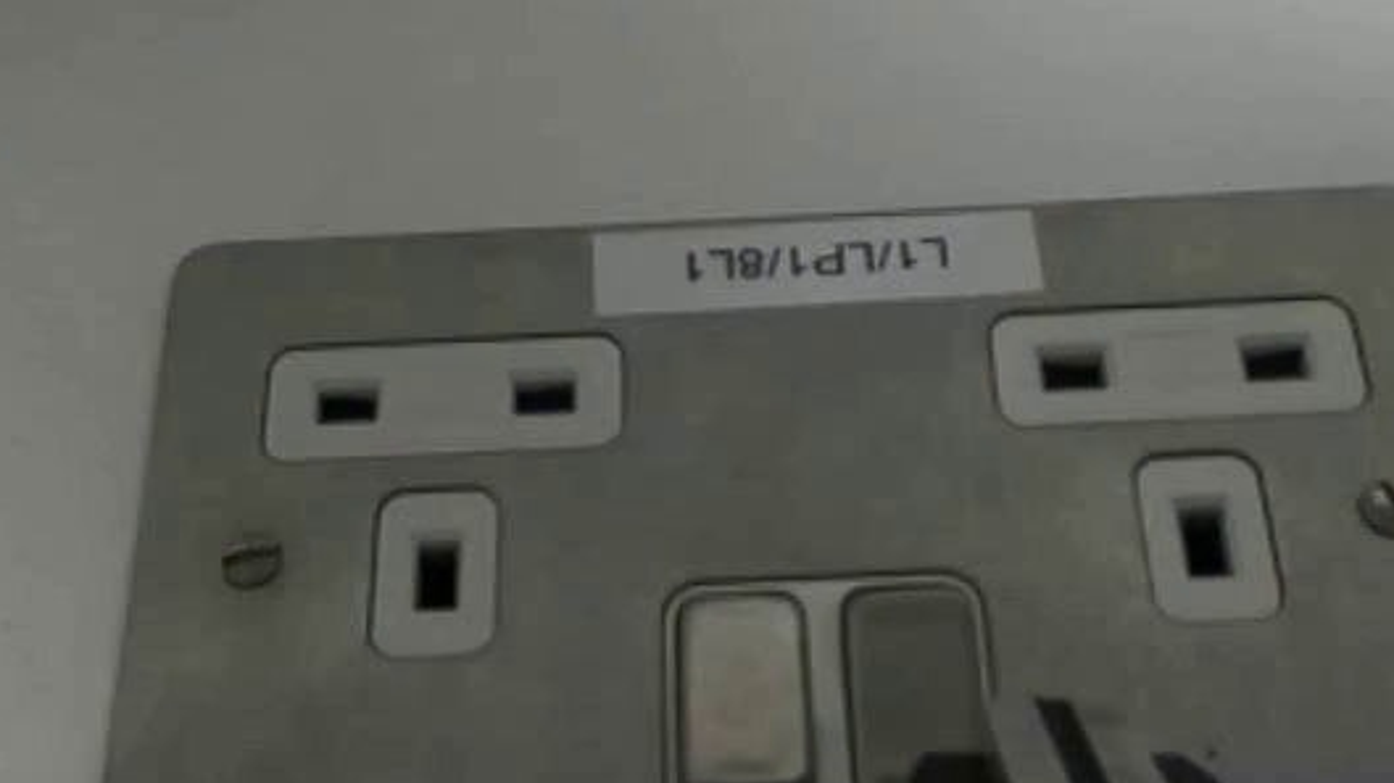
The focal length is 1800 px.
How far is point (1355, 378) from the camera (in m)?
0.197
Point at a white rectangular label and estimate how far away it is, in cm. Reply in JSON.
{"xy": [818, 267], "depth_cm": 20.8}
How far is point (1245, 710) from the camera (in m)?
0.180
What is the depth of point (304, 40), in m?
0.229
